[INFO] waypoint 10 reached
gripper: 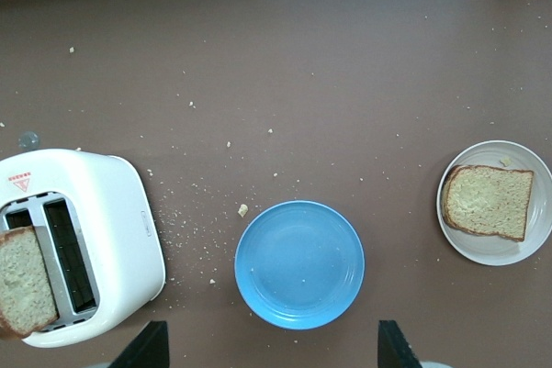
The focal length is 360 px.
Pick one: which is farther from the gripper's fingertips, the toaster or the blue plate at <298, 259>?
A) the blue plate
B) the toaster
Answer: A
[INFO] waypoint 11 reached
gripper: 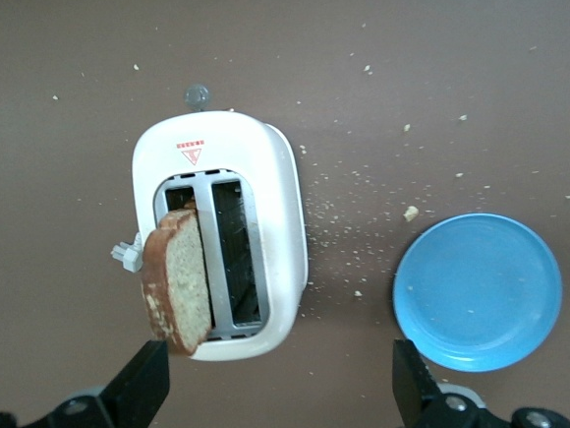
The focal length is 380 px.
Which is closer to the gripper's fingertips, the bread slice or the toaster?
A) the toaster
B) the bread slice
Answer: B
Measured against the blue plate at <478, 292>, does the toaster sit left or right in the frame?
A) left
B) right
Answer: A
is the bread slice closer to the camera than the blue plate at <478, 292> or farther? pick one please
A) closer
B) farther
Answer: A
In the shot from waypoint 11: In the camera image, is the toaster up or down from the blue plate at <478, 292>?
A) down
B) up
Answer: B
